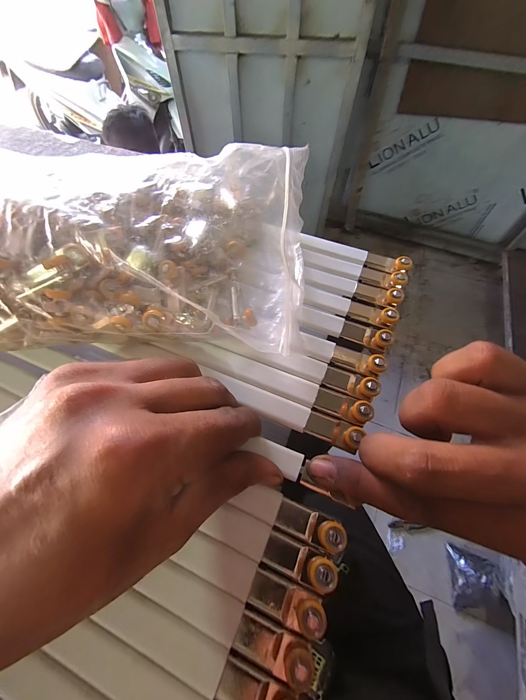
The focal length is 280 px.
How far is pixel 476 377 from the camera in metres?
0.127

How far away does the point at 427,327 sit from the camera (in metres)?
1.354

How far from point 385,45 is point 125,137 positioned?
0.996 metres

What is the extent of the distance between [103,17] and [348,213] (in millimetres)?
1367

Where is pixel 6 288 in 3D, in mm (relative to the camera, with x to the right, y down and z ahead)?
(-144, -35, 157)

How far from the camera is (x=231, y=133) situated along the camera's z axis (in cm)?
117.4

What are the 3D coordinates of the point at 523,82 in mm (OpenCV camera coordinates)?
(885, -912, 952)

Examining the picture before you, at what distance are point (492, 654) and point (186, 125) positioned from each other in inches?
84.53

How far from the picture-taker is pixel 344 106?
106.0 cm

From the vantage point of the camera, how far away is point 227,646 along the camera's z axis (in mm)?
124

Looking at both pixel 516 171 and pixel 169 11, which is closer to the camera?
pixel 169 11

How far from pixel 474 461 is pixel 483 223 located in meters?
1.846

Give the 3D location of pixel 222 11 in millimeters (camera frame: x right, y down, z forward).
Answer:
(-126, -1050, 867)

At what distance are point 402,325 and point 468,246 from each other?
0.630m

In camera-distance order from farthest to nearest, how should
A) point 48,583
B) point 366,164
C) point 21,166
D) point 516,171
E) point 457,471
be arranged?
point 366,164 → point 516,171 → point 21,166 → point 457,471 → point 48,583

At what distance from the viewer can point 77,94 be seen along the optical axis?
1.634 m

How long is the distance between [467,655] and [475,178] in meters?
1.800

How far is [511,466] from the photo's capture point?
4.23 inches

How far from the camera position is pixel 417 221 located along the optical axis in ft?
4.970

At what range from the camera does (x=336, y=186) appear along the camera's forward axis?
1585mm

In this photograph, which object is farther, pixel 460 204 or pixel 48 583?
pixel 460 204

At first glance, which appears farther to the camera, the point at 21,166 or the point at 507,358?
the point at 21,166

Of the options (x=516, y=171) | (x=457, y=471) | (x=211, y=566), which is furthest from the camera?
(x=516, y=171)
